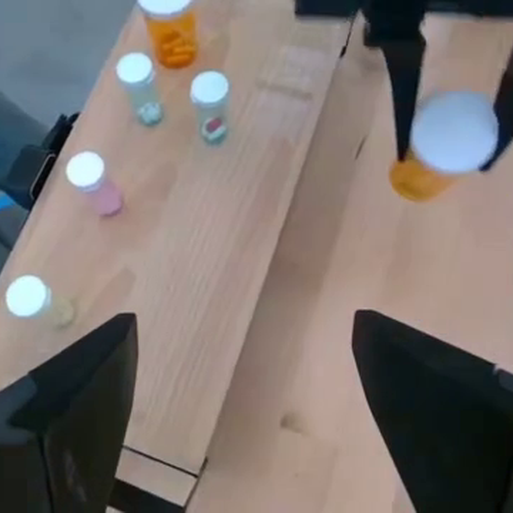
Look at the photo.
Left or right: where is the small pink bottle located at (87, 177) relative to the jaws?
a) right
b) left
b
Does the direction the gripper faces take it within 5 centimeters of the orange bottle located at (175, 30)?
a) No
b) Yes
a
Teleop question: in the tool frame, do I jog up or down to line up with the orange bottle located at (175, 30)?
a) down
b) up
b
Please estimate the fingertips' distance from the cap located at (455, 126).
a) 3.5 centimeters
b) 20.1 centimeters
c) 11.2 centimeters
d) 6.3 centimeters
b
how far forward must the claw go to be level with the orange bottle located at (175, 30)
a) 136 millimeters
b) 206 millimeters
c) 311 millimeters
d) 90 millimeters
c
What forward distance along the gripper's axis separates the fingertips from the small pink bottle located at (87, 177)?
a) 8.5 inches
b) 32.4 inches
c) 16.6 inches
a
